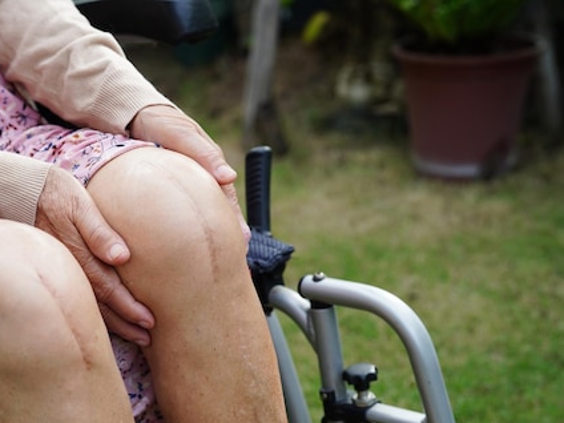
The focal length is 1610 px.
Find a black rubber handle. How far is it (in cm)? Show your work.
Position in the image: (258, 188)
Edge pixels: (257, 146), (258, 230)
Apparent size = sqrt((258 - 257)^2 + (230 - 146)^2) = 84 px
Actual size: about 9.1 cm
Depth = focal length * actual size / apparent size = 1610 * 9.1 / 84 = 174.4 cm
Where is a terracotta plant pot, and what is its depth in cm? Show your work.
Position in the image: (466, 109)
Edge pixels: (428, 174), (511, 40)
Apparent size = sqrt((511 - 428)^2 + (174 - 40)^2) = 158 px
Actual size: about 32.6 cm
Depth = focal length * actual size / apparent size = 1610 * 32.6 / 158 = 332.2 cm
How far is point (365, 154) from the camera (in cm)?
358.7
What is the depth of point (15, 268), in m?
1.36
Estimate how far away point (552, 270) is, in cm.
275.2
